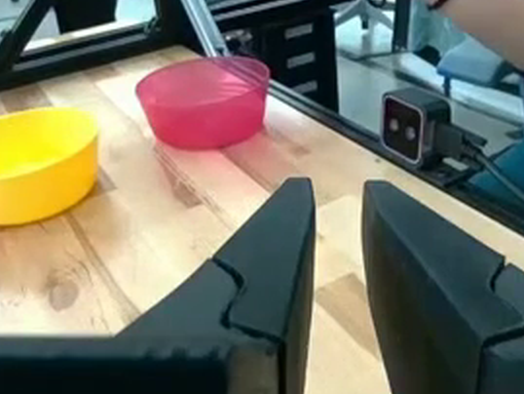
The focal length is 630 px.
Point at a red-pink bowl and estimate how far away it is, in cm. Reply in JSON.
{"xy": [223, 119], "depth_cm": 52.5}
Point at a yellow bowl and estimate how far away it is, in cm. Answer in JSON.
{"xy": [4, 192], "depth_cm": 42.3}
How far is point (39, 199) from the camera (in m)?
0.439
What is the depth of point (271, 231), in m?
0.084
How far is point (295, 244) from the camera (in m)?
0.079
